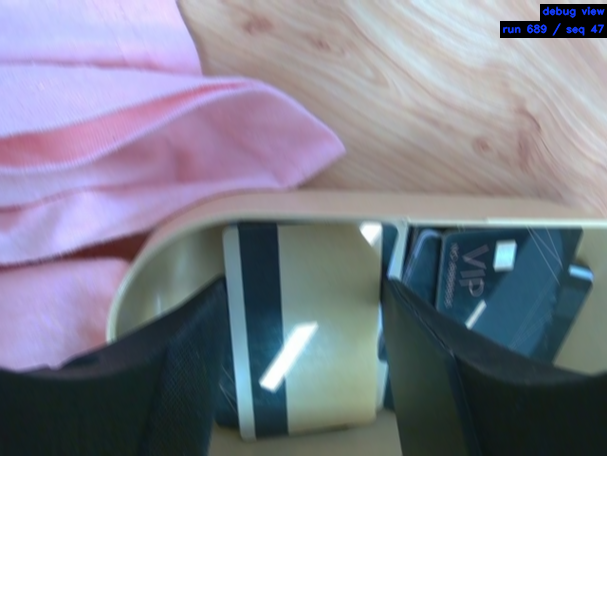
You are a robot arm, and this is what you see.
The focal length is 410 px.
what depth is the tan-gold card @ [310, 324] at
0.146 meters
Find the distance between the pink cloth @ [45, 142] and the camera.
0.093 meters
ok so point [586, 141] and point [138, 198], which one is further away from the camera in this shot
point [586, 141]
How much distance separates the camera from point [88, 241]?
0.118 meters
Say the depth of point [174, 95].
0.107 meters
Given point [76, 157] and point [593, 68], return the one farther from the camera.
point [593, 68]
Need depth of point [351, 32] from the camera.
0.140 meters
